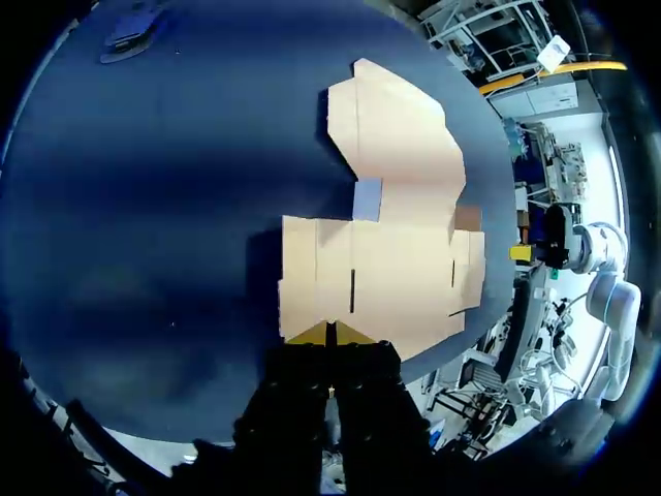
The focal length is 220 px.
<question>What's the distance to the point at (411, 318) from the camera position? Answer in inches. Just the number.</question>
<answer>9.9</answer>
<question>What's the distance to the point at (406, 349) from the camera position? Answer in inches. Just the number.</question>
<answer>9.9</answer>
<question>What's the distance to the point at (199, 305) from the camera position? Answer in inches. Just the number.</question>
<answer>5.6</answer>
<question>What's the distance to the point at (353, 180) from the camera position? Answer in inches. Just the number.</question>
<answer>8.1</answer>
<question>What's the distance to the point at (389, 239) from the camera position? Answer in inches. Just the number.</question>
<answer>9.0</answer>
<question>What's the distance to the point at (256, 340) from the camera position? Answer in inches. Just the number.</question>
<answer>6.4</answer>
